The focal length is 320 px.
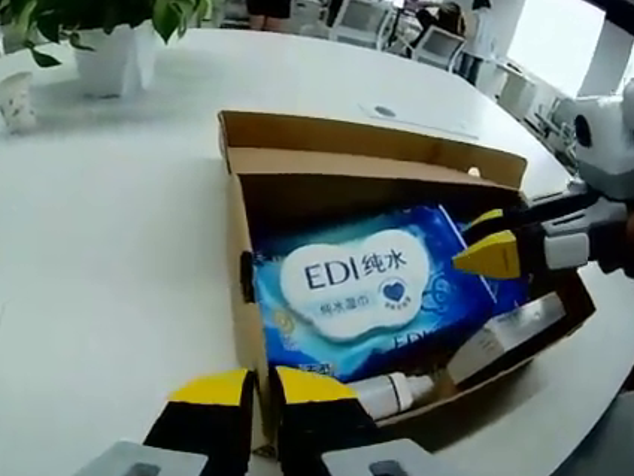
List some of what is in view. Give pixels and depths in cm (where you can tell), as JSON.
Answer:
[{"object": "open shoe box", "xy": [269, 172]}, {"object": "white table", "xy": [30, 278], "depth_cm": 18.4}, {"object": "blue EDI wipes pack", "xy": [370, 287], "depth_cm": 21.8}]

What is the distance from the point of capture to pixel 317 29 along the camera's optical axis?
8.008 ft

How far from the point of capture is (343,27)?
2.17 metres

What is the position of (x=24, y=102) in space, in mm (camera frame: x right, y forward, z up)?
(-412, 274, 200)

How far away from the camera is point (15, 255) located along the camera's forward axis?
0.19 metres

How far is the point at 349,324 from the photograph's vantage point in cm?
20.4

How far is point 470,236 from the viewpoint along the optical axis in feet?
0.78

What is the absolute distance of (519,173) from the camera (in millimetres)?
293

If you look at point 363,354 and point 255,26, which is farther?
point 255,26

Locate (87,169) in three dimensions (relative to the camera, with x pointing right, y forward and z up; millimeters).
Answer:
(-258, 283, 79)

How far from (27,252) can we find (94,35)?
32.2 centimetres

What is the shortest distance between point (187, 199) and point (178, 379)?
6.99 inches

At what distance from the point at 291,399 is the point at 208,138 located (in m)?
0.36

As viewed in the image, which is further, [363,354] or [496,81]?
[496,81]

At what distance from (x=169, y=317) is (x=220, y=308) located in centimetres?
3.9

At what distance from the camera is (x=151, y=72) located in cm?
44.8

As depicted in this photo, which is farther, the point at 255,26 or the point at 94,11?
the point at 255,26

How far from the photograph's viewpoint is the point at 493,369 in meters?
0.20
